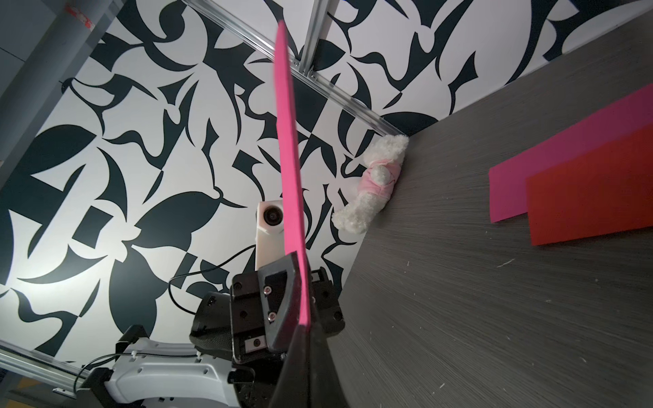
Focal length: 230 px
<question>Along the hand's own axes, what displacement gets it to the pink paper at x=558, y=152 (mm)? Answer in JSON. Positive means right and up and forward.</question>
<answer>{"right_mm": 316, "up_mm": 14, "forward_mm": 236}</answer>
